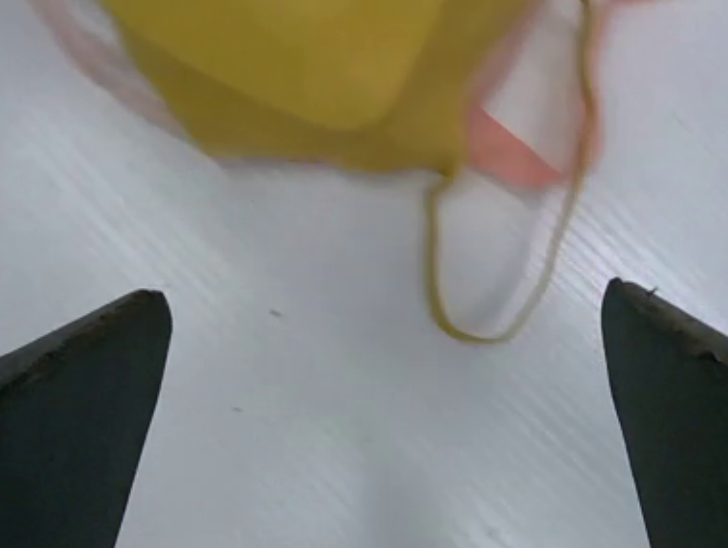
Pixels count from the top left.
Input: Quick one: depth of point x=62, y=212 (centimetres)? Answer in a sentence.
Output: It's roughly 25.4 cm from the lens.
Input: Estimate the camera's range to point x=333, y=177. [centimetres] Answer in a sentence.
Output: It's roughly 25.0 cm from the lens.
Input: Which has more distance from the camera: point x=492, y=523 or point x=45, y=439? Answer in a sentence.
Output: It's point x=492, y=523.
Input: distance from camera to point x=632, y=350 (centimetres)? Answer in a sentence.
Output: I'd say 12.9 cm.
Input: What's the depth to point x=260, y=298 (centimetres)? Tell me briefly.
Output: 25.5 cm, roughly.
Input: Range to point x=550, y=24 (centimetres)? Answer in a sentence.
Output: Point x=550, y=24 sits about 24.1 cm away.
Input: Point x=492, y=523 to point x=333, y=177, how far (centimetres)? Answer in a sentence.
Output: I'd say 12.8 cm.
